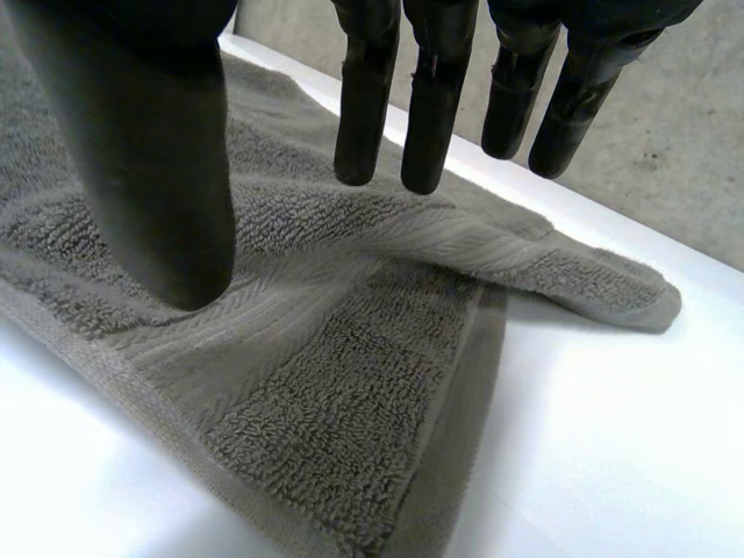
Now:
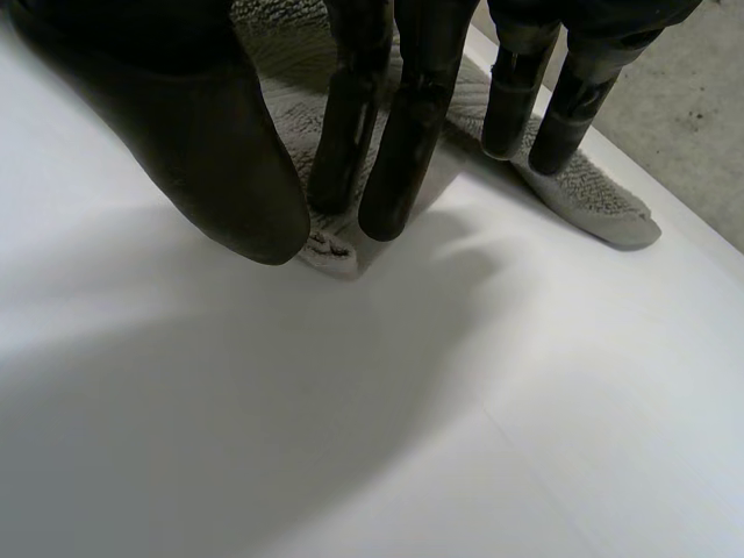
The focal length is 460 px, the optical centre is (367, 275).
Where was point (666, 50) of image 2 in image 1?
[604, 105]
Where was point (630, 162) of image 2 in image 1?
[605, 209]
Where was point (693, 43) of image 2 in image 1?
[626, 96]
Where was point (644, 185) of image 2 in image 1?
[627, 230]
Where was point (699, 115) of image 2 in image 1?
[653, 155]
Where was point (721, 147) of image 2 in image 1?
[684, 178]
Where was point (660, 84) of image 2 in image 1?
[609, 135]
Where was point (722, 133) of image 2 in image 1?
[680, 166]
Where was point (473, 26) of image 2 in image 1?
hidden
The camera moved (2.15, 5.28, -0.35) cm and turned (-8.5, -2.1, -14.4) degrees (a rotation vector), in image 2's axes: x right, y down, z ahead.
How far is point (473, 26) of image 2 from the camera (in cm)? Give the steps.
In image 1: hidden, so can't triangulate
Depth by eye ≈ 66.9 cm
